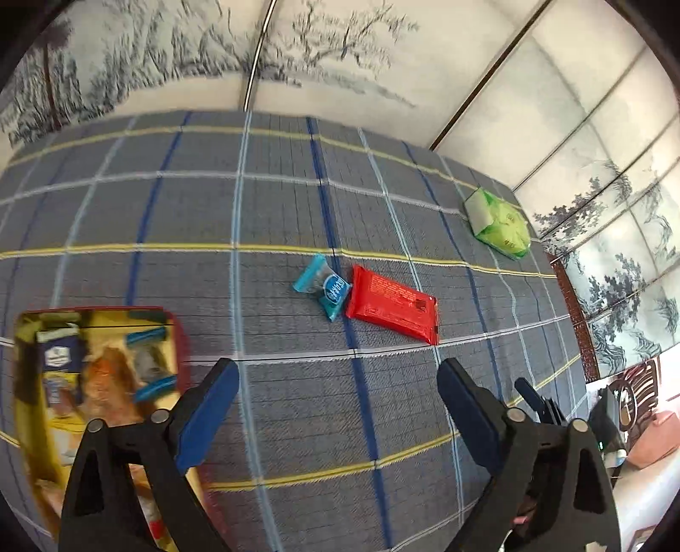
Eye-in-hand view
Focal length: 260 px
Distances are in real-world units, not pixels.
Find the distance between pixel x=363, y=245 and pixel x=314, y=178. 0.117 meters
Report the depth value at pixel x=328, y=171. 0.341 meters
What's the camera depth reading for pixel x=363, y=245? 0.303 meters
